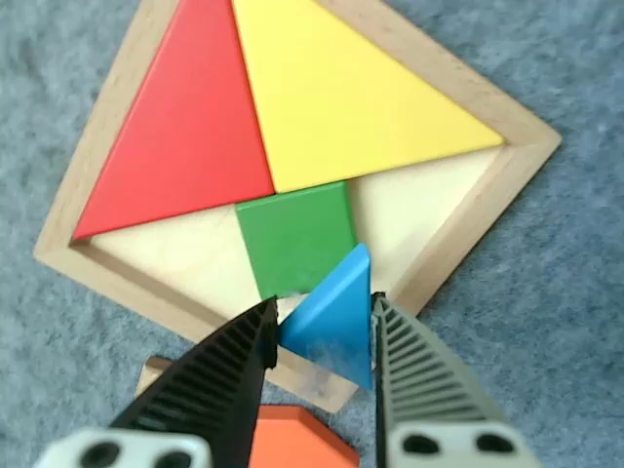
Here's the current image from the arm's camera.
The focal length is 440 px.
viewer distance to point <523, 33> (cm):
12
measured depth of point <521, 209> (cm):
14
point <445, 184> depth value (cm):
14
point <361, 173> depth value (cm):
13
